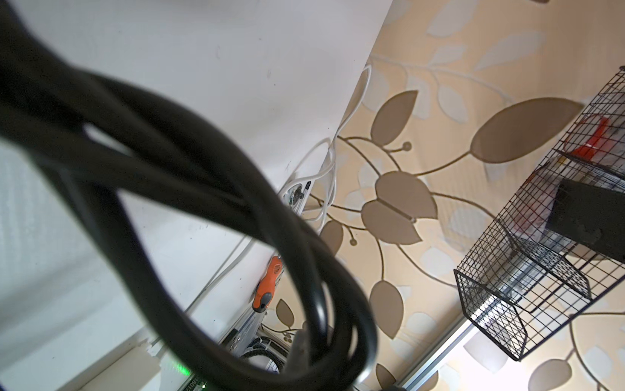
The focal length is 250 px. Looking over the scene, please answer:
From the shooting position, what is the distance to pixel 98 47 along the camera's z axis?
0.084 meters

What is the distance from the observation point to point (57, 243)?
103 millimetres

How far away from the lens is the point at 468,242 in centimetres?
48.6

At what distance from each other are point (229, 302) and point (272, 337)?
478 mm

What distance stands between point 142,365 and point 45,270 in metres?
0.121

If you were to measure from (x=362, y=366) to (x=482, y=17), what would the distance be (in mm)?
505

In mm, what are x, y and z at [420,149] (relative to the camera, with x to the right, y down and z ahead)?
(205, -82, 476)

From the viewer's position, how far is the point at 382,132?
49.3cm

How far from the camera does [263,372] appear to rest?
7.2 centimetres

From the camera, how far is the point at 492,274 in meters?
0.463

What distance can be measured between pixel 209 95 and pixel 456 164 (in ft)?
1.489

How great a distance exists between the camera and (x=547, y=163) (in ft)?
1.226

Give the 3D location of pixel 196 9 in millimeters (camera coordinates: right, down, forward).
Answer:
(-49, -74, 109)

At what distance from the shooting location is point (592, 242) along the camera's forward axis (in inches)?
11.64

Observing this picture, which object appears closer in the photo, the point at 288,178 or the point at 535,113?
the point at 288,178

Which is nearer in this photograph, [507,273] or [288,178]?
[288,178]

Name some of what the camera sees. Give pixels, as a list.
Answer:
- black cord (189, 178)

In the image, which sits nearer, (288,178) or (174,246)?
(174,246)
